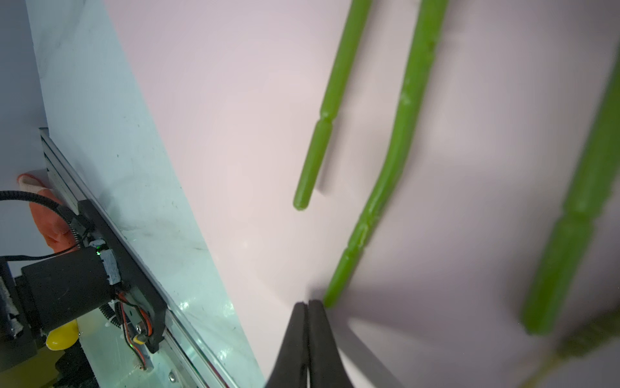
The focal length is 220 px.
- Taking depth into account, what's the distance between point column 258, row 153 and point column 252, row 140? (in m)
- 0.006 m.
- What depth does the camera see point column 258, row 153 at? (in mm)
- 96 mm.
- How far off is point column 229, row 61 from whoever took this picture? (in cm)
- 9.4 cm.
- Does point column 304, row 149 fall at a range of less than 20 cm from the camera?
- Yes.
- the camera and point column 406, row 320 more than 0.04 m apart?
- Yes.
